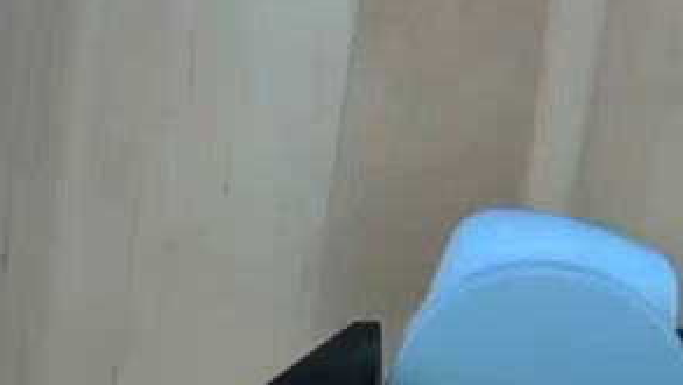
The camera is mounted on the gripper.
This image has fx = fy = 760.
Tell me the distance from the viewpoint to the point at (141, 269). Reply in plain English.
Depth: 193 mm.
For this image, determine the depth of the point at (71, 381). Reply in plain English.
Looks like 195 mm.
Estimate the camera's range to the point at (313, 94). Reply in plain English.
Depth: 188 mm.
Range to the point at (22, 131)? Reply in plain English.
Approximately 198 mm.
What's the distance to the point at (502, 71) from the camera position? Reply in plain English.
The camera is 181 mm from the point at (502, 71).
what is distance of the point at (201, 341) to the camera
Reply in plain English.
Somewhere near 190 mm.
how far away is the point at (406, 141) from the camera in this shot
Reply in plain English.
Maybe 184 mm.
